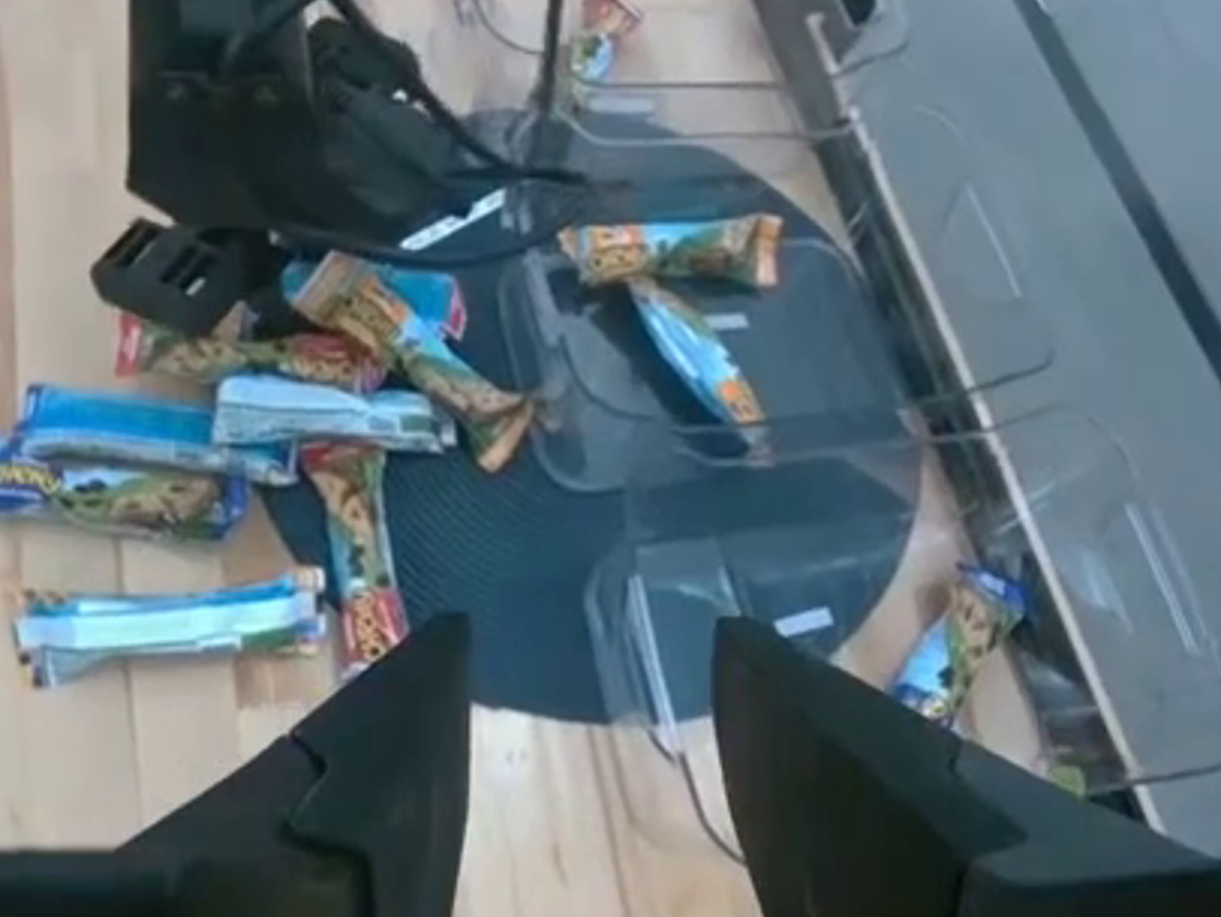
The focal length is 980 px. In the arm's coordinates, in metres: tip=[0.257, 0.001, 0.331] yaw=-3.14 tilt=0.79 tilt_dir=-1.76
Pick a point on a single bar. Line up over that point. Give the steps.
Single bar: pixel (957, 644)
Going straight down, the gripper lands at: (372, 842)
Gap right in the picture ~ 0.286 m
Gap up in the picture ~ 0.098 m
Picture right, in the arm's axes = (cos(yaw), sin(yaw)) = (cos(-3.14), sin(-3.14)) = (-1.000, -0.002)
Picture up, in the arm's axes = (-sin(yaw), cos(yaw)) = (0.002, -1.000)
Move = gap right * picture right + gap up * picture up = 0.286 * (-1.000, -0.002) + 0.098 * (0.002, -1.000) = (-0.286, -0.099) m
New position = tip + move = (0.257, 0.001) + (-0.286, -0.099) = (-0.029, -0.098) m
Length of the move = sqrt((-0.286)**2 + (-0.099)**2) = 0.303 m
Lined up to begin with (within 0.02 m)? 0.303 >= 0.02, so no
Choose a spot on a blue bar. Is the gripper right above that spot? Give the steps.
Blue bar: pixel (696, 353)
Going straight down, the gripper lands at: (372, 842)
Gap right in the picture ~ 0.155 m
Gap up in the picture ~ 0.247 m
Picture right, in the arm's axes = (cos(yaw), sin(yaw)) = (cos(-3.14), sin(-3.14)) = (-1.000, -0.002)
Picture up, in the arm's axes = (-sin(yaw), cos(yaw)) = (0.002, -1.000)
Move = gap right * picture right + gap up * picture up = 0.155 * (-1.000, -0.002) + 0.247 * (0.002, -1.000) = (-0.155, -0.247) m
New position = tip + move = (0.257, 0.001) + (-0.155, -0.247) = (0.102, -0.246) m
Length of the move = sqrt((-0.155)**2 + (-0.247)**2) = 0.292 m
Lined up (within 0.02 m)? 0.292 >= 0.02, so no
